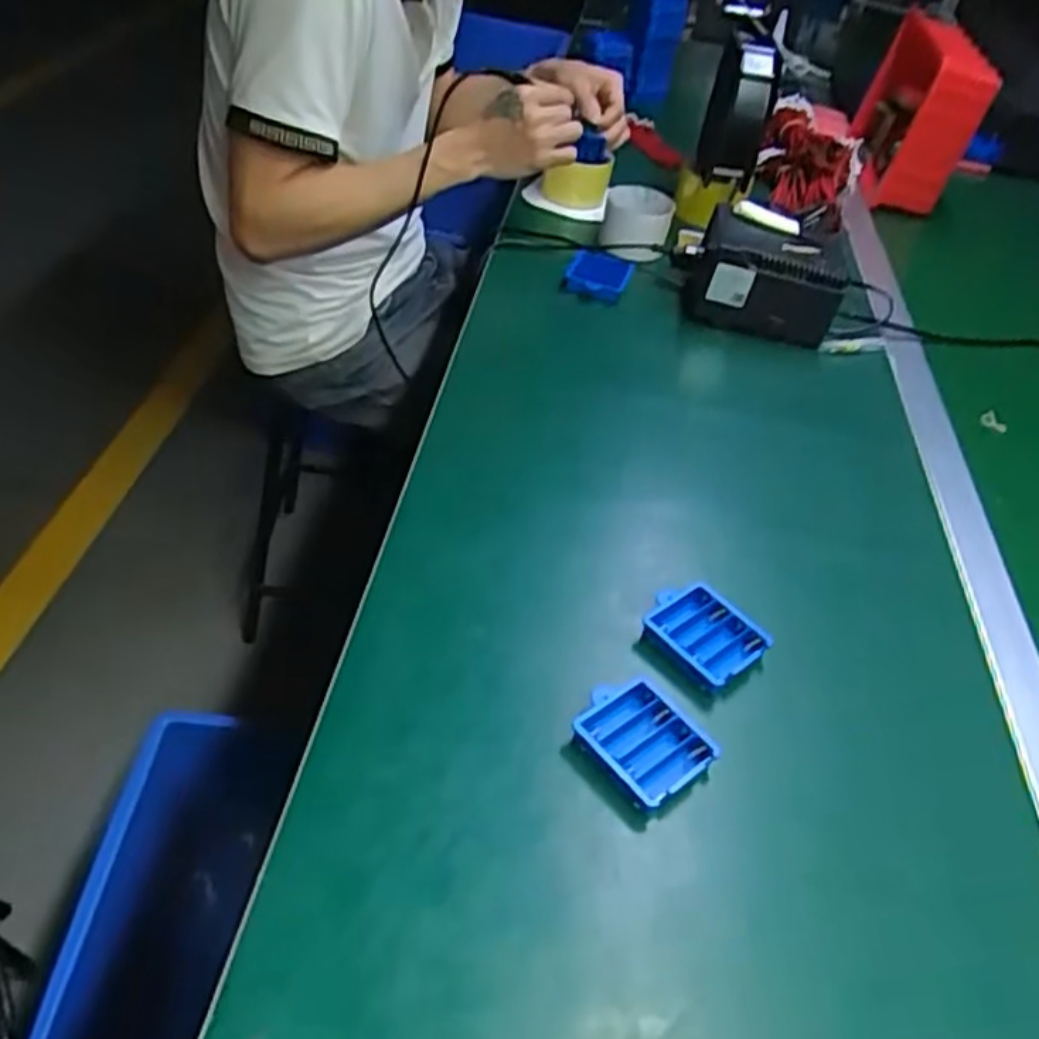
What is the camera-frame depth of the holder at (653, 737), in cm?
53.8
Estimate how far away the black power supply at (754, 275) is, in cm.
92.2
